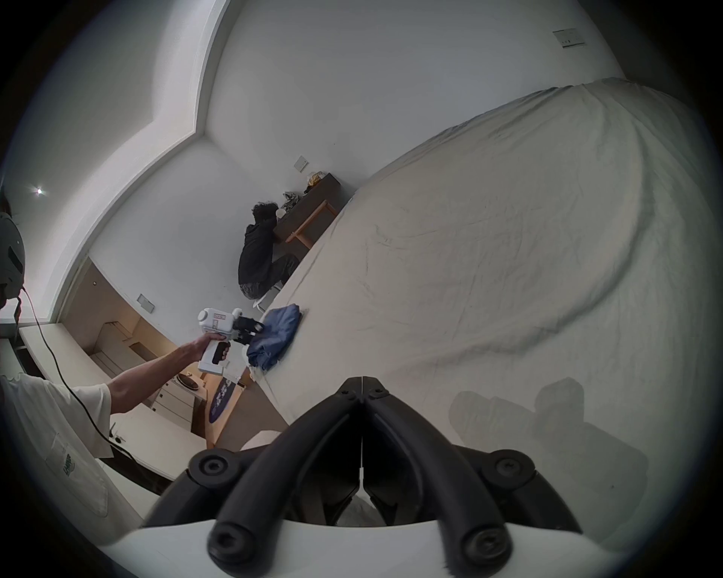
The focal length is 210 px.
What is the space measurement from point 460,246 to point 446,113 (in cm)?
112.3

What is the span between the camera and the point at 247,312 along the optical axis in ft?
6.581

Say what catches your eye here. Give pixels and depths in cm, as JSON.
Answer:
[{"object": "seated person", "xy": [259, 255], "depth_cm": 165.0}]

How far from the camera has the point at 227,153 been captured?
1812 millimetres

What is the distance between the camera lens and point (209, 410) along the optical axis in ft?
7.806

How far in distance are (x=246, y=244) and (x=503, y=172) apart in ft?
6.158

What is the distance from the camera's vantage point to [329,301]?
22.08 inches

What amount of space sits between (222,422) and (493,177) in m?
2.976

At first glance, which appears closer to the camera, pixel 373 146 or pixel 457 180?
pixel 457 180

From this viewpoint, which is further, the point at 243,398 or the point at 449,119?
the point at 243,398

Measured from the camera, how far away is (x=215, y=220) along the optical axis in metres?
1.830

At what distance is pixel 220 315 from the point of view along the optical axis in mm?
553

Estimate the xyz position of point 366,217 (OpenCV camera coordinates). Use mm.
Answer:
(17, -289, 831)

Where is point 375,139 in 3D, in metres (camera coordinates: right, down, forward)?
(0.096, -1.021, 1.230)

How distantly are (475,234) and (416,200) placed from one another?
328mm

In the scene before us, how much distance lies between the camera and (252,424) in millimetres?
1394

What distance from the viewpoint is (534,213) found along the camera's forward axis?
0.821ft

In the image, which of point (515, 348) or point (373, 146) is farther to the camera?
point (373, 146)
